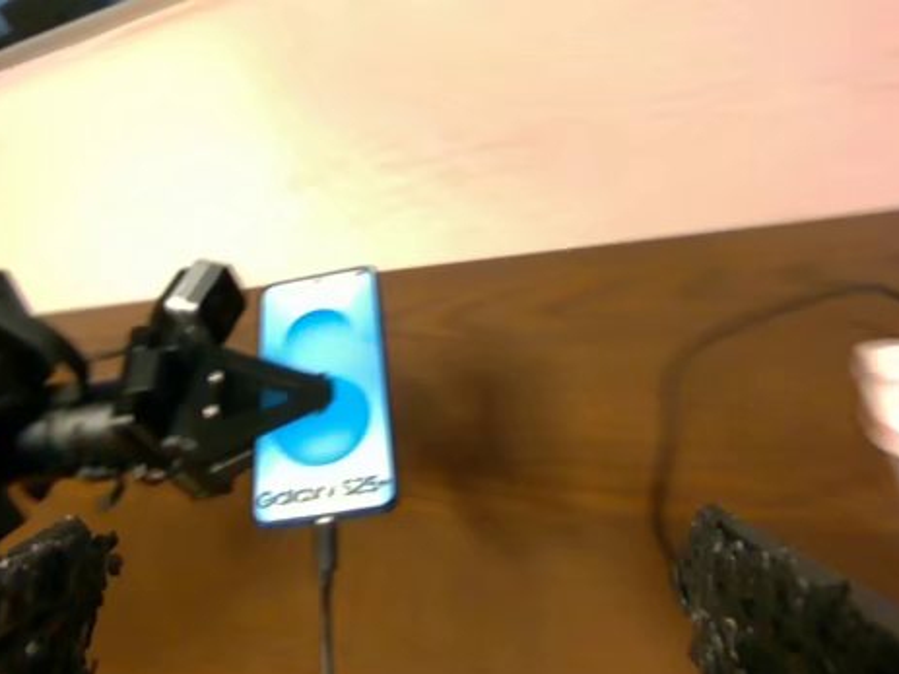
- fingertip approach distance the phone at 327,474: 196 mm
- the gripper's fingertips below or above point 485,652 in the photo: Above
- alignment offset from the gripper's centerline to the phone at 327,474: Left: 26 mm, then down: 123 mm
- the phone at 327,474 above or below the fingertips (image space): Above
